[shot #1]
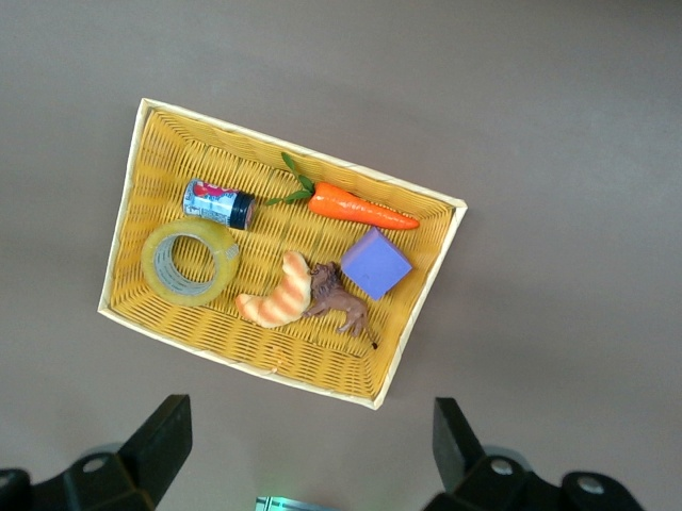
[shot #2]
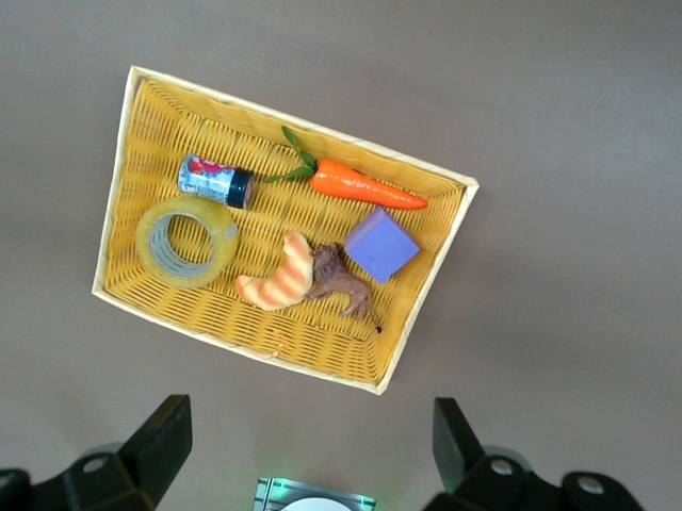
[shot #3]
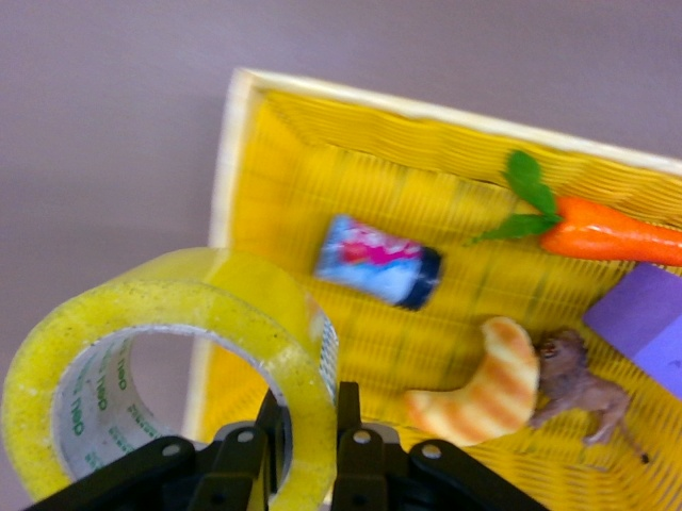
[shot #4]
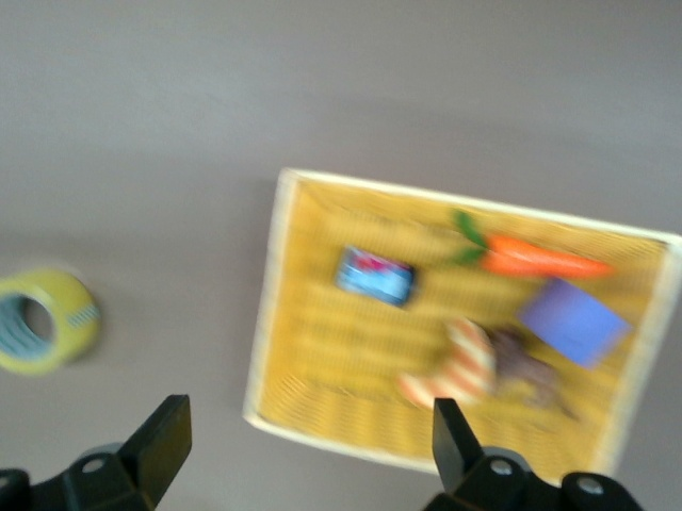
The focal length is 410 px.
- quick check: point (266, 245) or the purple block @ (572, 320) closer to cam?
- The purple block @ (572, 320)
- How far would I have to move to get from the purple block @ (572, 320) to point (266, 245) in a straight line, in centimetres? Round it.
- 33 cm
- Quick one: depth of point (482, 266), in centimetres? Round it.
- 46 cm
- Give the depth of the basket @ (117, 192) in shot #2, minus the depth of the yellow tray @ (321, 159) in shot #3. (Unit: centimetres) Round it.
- 17 cm
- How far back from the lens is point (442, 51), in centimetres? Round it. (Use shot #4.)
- 42 cm
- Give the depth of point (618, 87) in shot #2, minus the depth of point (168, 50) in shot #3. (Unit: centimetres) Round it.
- 19 cm
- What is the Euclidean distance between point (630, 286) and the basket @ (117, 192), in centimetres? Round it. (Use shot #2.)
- 65 cm
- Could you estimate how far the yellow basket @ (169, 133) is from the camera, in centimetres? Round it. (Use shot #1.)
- 50 cm
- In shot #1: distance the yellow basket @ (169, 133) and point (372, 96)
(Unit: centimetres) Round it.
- 25 cm
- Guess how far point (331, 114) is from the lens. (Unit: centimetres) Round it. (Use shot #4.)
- 44 cm
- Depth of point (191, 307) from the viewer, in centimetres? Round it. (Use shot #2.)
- 54 cm
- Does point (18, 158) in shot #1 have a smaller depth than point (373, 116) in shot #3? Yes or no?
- No
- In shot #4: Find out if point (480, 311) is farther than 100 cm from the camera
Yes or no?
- No
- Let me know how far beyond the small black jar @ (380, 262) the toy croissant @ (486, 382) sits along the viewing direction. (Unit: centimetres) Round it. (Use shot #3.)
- 5 cm
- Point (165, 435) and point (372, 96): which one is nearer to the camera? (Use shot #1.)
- Point (165, 435)
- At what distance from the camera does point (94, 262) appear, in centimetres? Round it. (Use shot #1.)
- 58 cm
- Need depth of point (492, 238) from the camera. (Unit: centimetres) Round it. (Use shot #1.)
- 55 cm
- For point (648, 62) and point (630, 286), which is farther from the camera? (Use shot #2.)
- Point (630, 286)
